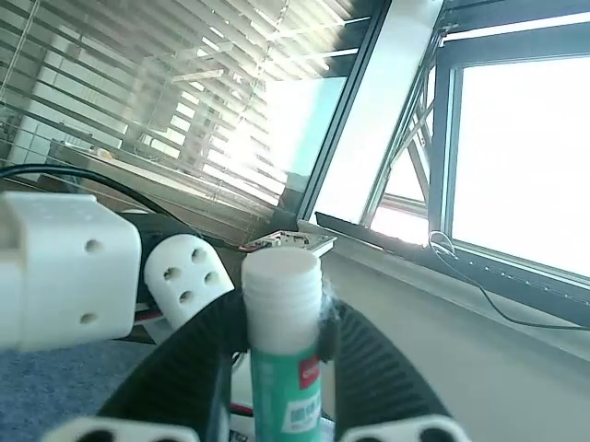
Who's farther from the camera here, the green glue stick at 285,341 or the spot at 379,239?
the spot at 379,239
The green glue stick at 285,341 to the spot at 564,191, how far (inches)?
around 32.8 inches
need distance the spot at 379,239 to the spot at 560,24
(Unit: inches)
around 20.6 inches
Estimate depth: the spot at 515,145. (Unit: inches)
around 33.1 inches
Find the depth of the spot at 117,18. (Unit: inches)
around 23.7 inches
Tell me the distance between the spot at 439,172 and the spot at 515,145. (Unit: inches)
around 7.0 inches
